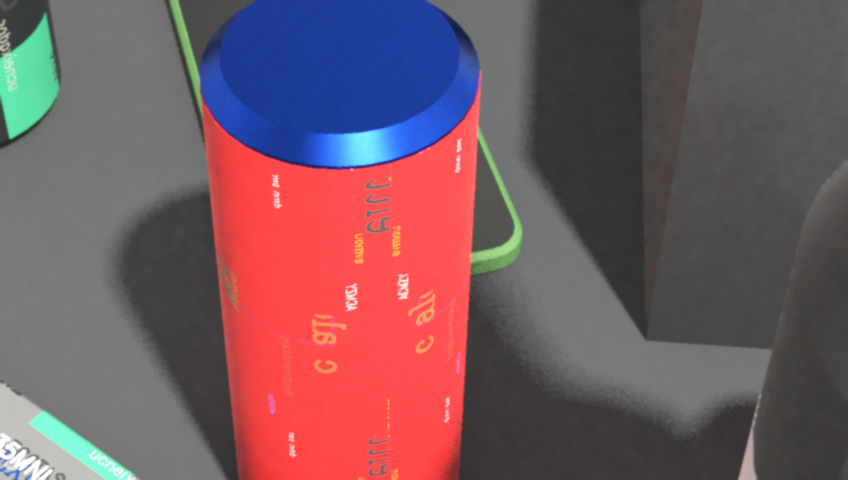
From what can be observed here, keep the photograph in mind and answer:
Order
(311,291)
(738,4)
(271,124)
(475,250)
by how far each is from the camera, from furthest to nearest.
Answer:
(475,250), (738,4), (311,291), (271,124)

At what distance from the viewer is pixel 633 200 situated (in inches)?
19.29

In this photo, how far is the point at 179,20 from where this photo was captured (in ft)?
1.737

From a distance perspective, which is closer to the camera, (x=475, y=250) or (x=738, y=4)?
(x=738, y=4)

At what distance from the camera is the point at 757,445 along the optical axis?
24.0 centimetres

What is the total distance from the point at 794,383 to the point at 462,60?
125 millimetres

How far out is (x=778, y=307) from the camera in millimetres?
441

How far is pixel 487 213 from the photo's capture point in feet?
1.554

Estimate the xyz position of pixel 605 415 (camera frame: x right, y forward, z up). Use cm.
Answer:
(4.6, 43.7, -4.4)

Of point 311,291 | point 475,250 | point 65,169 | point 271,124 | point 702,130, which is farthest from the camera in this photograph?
point 65,169

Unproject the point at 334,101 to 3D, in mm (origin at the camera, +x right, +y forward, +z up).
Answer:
(-16, 316, 25)

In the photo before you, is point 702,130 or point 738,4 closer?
point 738,4

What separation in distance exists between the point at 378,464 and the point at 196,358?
0.088 meters

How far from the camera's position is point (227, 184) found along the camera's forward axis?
328 millimetres

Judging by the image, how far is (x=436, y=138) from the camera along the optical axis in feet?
1.035

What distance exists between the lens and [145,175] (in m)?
0.493

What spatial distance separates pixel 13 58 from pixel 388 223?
0.635ft

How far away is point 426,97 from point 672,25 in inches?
5.47

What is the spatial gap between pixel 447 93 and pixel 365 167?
0.022 metres

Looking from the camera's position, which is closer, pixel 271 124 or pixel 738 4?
pixel 271 124

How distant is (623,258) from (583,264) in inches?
0.45

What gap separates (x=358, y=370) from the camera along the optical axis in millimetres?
352

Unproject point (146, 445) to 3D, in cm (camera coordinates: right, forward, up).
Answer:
(-6.8, 42.8, -5.1)
